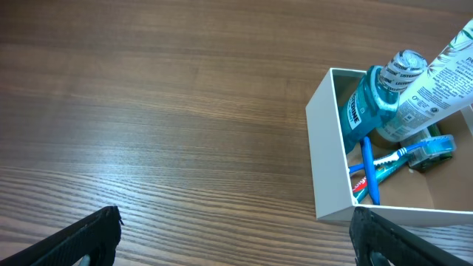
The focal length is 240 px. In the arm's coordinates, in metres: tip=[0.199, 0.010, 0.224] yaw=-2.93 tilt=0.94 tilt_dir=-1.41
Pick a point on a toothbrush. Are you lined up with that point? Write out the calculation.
Toothbrush: at (393, 157)
Spot straight below the gripper: (222, 245)
Error right in the picture ≈ 0.230 m
Error up in the picture ≈ 0.111 m
Picture right, in the arm's axes = (cos(yaw), sin(yaw)) = (cos(-2.93), sin(-2.93)) = (-0.978, -0.210)
Picture up, in the arm's axes = (-sin(yaw), cos(yaw)) = (0.210, -0.978)
Move = error right × picture right + error up × picture up = 0.230 × (-0.978, -0.210) + 0.111 × (0.210, -0.978) = (-0.202, -0.157) m
Target = tip + move = (0.199, 0.010) + (-0.202, -0.157) = (-0.003, -0.147) m
Distance to move = √((-0.202)² + (-0.157)²) = 0.256 m
Lined up (within 0.02 m)? 0.256 ≥ 0.02, so no
